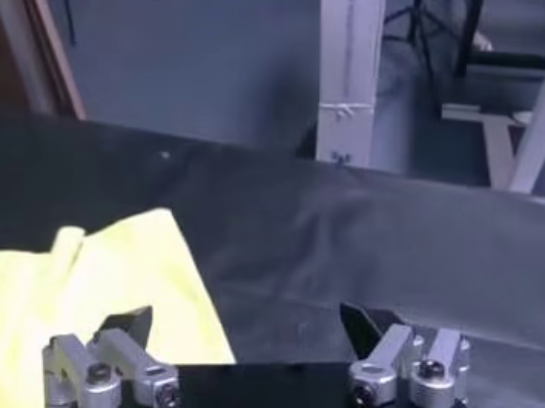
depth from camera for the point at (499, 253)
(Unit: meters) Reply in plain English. Maybe 0.31 meters.
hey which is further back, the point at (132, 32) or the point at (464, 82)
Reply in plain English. The point at (132, 32), by depth.
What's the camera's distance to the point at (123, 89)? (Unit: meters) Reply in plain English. 2.07 meters from the camera.
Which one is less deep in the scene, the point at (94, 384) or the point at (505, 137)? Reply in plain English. It looks like the point at (94, 384) is nearer.
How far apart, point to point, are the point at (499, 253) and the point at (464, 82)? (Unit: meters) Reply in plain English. 1.82 meters or so.
